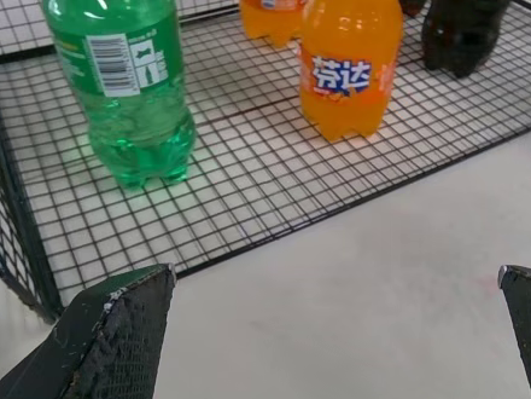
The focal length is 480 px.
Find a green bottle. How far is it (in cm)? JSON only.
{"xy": [108, 0], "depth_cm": 20.3}
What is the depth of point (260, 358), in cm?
21.0
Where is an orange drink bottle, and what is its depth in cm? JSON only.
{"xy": [351, 23], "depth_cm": 25.7}
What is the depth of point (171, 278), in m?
0.100
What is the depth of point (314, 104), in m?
0.298
